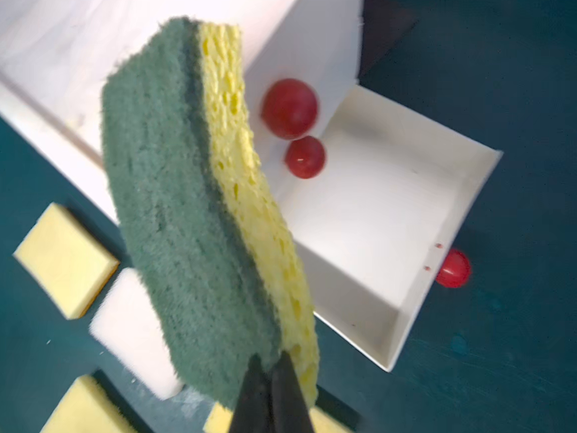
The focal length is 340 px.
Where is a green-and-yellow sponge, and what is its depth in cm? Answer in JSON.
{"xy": [206, 234], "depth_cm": 9.1}
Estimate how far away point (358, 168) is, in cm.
36.0
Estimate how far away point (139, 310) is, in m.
0.346
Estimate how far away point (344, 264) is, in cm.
33.6
